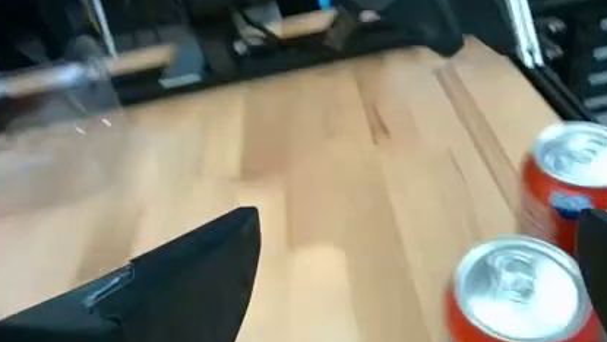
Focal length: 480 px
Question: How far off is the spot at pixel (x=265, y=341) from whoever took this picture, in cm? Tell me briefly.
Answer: The depth of the spot at pixel (x=265, y=341) is 34.6 cm.

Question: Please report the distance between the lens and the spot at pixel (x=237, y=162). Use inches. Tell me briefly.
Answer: In this image, the depth of the spot at pixel (x=237, y=162) is roughly 20.1 in.

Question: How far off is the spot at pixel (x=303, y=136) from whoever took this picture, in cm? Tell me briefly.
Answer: The spot at pixel (x=303, y=136) lies at roughly 51.8 cm from the camera.

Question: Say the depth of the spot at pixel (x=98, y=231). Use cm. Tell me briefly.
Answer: Seen from the camera, the spot at pixel (x=98, y=231) lies at a depth of 47.9 cm.

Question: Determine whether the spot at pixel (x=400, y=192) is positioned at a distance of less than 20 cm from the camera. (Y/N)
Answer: N

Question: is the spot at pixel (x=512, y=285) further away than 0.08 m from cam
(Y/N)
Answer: Y

